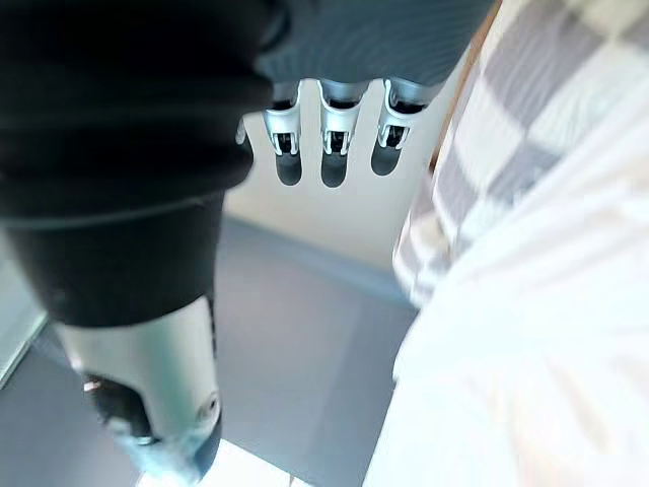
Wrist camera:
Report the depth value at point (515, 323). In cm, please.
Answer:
It's roughly 39.4 centimeters from the lens.
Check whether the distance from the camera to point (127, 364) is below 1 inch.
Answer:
No.
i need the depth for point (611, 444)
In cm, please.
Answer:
About 20.7 centimeters from the camera.
